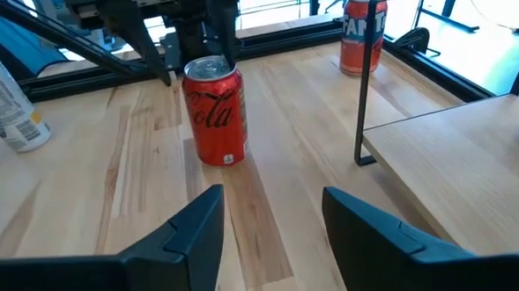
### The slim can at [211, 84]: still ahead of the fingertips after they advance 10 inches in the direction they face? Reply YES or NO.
NO.

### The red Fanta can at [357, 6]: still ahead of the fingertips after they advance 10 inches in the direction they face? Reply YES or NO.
YES.

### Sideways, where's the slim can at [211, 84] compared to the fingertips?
0.052 meters left.

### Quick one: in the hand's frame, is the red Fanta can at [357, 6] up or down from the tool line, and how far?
0.106 meters up.

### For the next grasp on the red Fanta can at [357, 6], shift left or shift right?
Right.

